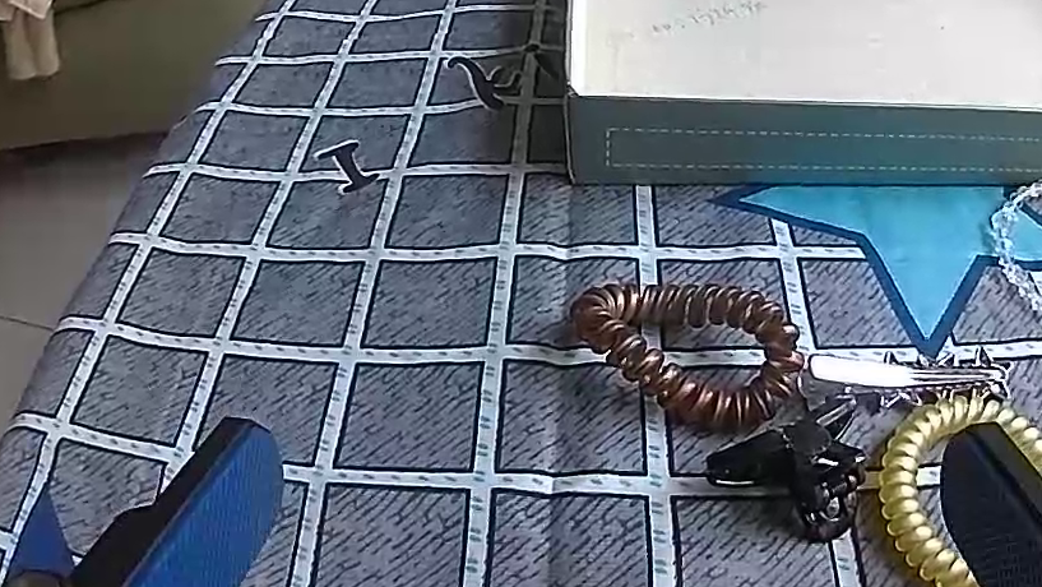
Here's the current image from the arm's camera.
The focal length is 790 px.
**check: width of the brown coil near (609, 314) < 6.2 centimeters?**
yes

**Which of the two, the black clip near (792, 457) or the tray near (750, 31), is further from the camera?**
the tray

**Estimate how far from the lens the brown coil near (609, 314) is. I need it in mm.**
200 millimeters

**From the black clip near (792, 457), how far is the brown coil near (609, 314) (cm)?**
6.0 centimeters

